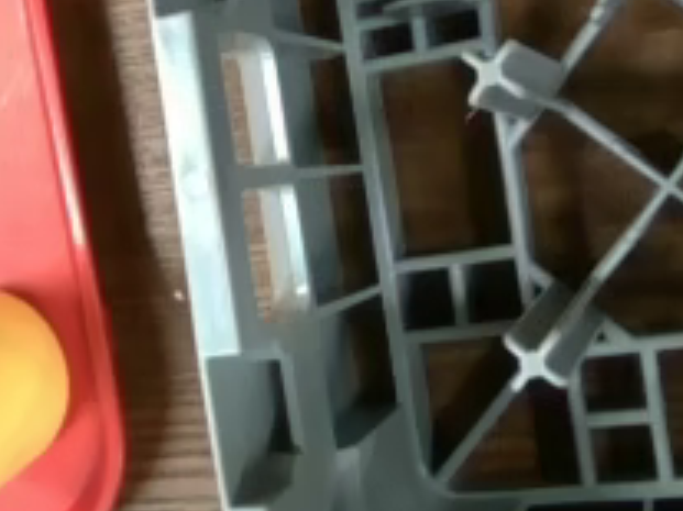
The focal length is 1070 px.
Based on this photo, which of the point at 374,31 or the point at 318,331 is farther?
the point at 374,31

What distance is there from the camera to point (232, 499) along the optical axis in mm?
209

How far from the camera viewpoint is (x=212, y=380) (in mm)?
207

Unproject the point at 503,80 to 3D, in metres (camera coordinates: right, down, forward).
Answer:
(0.029, -0.031, 0.189)

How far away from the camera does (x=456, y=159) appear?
0.929 ft

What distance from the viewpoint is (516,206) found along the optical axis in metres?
0.267

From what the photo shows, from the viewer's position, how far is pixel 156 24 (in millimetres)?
201

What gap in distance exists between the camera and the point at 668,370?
0.273 m

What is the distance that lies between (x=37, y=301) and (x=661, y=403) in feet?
0.604

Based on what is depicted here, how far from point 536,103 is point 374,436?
9.1cm

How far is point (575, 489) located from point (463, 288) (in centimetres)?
5.6

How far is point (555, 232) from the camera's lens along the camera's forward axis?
27.8 cm

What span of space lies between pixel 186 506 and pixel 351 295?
0.329ft

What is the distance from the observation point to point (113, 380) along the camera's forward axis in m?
0.312

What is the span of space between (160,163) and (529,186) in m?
0.109

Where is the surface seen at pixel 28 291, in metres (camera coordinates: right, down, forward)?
(-0.097, 0.011, 0.331)

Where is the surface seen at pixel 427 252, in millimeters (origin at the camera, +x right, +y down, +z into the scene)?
(23, -1, 287)

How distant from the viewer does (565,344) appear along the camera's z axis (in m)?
0.204

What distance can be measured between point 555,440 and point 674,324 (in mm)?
42

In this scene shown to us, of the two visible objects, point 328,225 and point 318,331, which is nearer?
point 318,331
